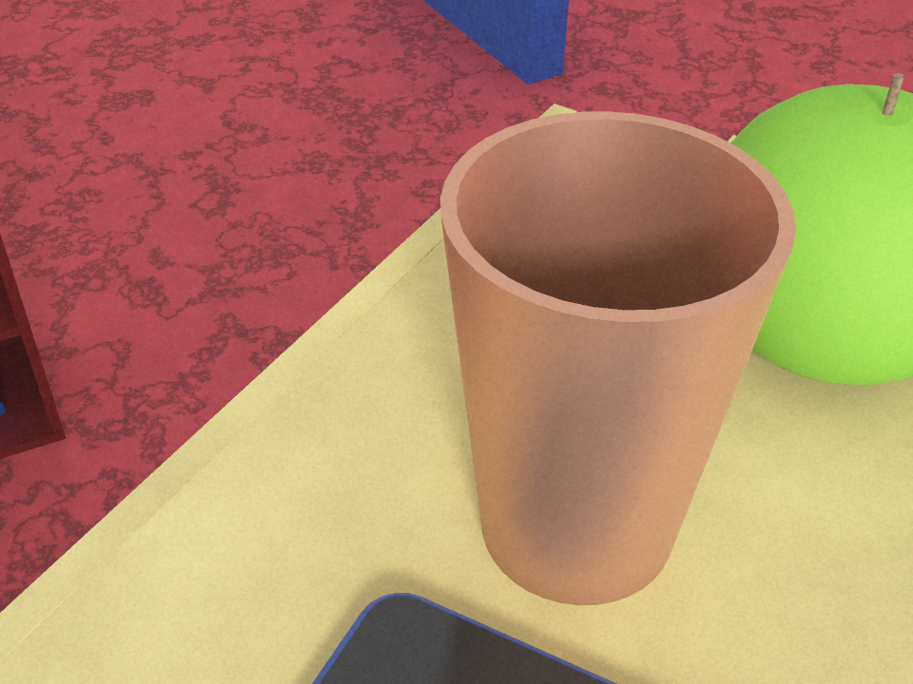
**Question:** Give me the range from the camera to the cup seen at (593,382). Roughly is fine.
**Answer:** 21 cm, roughly.

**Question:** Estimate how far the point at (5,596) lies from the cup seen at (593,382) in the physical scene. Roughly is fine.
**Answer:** 156 cm

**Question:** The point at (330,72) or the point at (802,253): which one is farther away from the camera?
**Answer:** The more distant is the point at (330,72).

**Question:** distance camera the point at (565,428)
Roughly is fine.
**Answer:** The depth is 22 cm.

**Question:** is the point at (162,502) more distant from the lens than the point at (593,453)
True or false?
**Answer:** true

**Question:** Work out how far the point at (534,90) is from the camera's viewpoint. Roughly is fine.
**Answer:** That's 256 cm.

